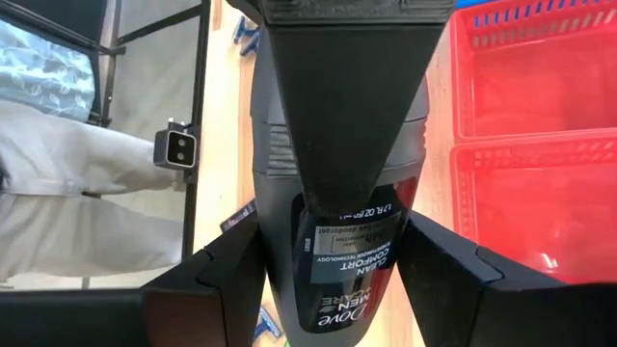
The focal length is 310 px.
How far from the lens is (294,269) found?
8.0 centimetres

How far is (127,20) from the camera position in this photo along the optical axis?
7.009 feet

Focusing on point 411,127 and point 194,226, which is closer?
point 411,127

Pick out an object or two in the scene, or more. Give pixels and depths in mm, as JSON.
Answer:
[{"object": "stick", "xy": [336, 240], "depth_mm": 73}]

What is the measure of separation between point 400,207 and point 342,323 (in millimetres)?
38

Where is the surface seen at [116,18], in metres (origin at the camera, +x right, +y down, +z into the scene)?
(-1.360, -1.101, 2.221)

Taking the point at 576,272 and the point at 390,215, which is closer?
the point at 390,215

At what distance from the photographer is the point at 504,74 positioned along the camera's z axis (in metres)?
0.278

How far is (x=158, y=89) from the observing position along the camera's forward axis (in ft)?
6.100

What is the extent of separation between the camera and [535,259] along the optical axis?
248 millimetres

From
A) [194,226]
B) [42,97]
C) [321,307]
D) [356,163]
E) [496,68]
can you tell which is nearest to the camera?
[356,163]

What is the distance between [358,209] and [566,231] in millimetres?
260

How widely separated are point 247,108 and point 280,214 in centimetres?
35.0

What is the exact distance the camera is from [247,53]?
0.419 metres

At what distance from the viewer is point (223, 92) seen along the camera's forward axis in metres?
0.430

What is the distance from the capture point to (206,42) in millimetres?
460

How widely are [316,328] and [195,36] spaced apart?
1.988 metres

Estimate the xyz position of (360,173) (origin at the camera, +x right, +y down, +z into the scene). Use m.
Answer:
(0.011, 0.000, 0.063)
